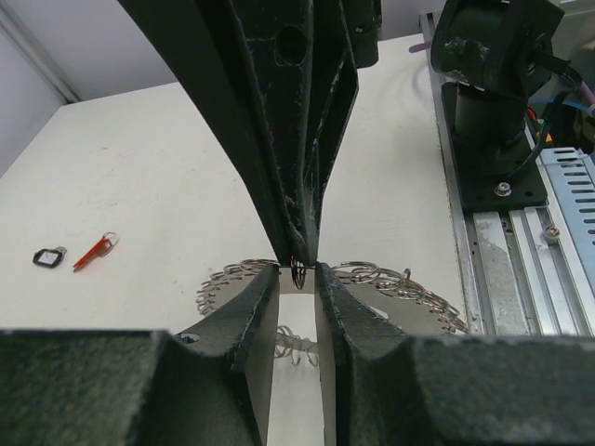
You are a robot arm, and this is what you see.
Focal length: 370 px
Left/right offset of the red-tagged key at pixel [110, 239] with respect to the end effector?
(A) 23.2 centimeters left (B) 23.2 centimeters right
(A)
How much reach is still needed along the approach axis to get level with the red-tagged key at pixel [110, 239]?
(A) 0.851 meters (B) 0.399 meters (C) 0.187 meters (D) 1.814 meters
(C)
